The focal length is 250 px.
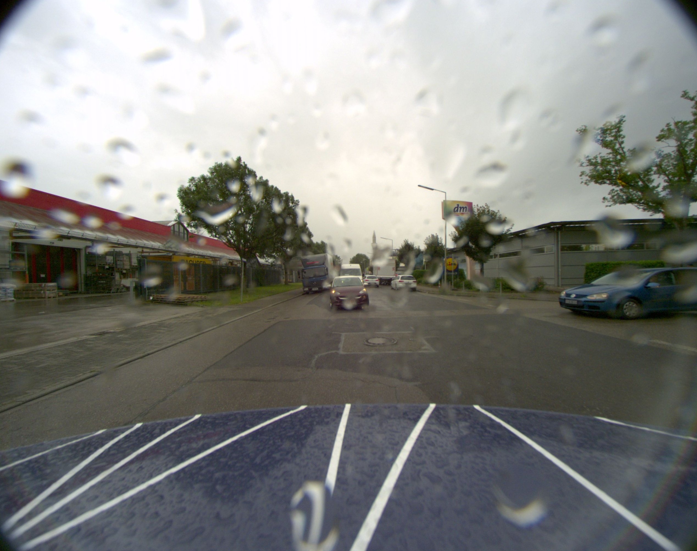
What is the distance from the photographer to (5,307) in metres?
16.1

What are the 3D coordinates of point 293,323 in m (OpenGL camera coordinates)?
(-1.87, -1.66, -8.53)

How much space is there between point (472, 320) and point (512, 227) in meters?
14.6

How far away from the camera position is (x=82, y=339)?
22.2 ft

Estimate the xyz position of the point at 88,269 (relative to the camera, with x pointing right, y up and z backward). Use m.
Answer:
(-25.91, 0.55, -24.89)

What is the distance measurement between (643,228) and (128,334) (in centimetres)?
3215

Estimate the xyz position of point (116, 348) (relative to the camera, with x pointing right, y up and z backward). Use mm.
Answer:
(-5770, -1816, -6198)

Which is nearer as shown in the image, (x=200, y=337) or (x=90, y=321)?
(x=200, y=337)

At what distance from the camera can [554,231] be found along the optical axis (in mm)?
19628

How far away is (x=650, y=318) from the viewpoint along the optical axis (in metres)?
7.58

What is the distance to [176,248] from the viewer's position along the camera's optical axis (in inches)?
1214

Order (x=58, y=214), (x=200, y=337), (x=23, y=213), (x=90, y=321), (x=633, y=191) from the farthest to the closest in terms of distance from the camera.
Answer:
(x=58, y=214) > (x=23, y=213) > (x=633, y=191) > (x=90, y=321) > (x=200, y=337)

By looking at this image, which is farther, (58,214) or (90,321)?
(58,214)

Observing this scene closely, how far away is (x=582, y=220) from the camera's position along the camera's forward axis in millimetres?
18024

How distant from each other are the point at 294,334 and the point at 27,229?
2228cm

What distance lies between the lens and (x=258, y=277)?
31774mm

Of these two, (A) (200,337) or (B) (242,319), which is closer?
(A) (200,337)

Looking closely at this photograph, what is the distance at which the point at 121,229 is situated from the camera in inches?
1144

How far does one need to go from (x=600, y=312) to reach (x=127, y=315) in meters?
16.7

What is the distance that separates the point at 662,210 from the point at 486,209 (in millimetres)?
9709

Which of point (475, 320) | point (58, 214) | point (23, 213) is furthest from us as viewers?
point (58, 214)

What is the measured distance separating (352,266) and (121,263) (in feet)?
83.3

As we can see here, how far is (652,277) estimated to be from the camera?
23.7 feet
